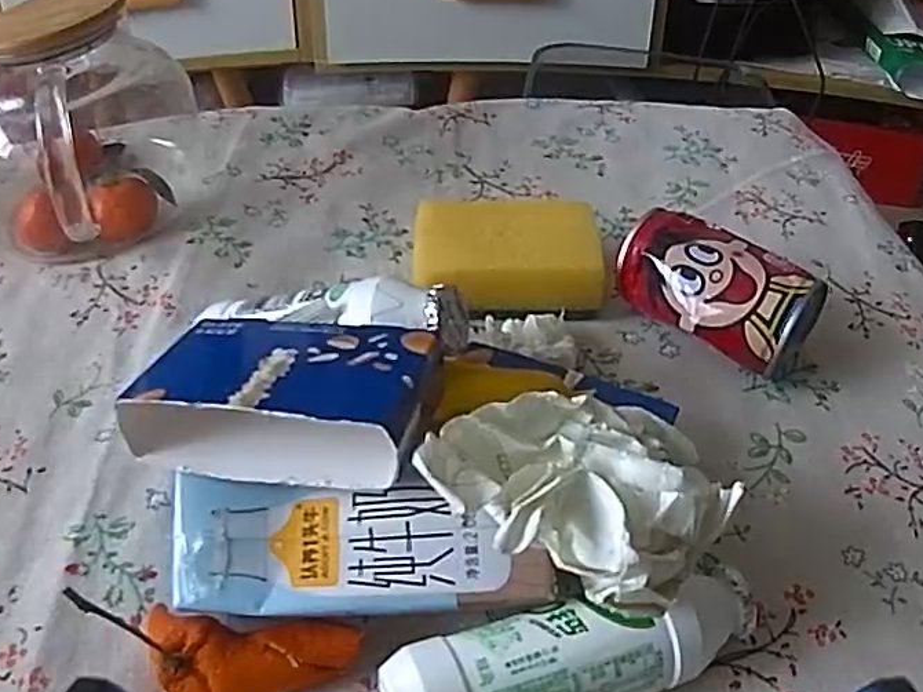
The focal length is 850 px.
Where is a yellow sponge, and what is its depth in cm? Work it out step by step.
Location: (509, 252)
Endpoints: (410, 260), (605, 254)
Apparent span = sqrt((605 - 410)^2 + (260 - 254)^2) = 195 px
Actual span: about 8.7 cm
Distance = focal length * actual span / apparent span = 850 * 8.7 / 195 = 37.9 cm
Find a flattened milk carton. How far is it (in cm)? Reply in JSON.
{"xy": [329, 550], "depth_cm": 25.3}
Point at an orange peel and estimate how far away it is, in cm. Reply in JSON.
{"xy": [243, 659], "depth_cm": 24.9}
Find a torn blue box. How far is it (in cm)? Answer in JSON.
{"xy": [283, 397], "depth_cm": 23.7}
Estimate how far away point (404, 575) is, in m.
0.25
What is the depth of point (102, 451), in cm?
31.9
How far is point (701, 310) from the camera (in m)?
0.35
